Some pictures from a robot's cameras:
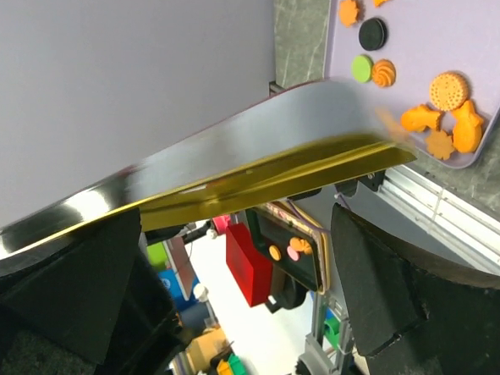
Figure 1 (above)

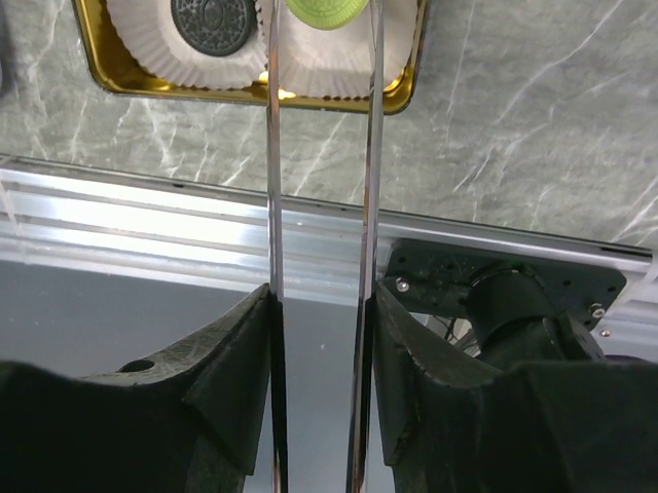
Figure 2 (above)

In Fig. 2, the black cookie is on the left.
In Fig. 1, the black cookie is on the right.
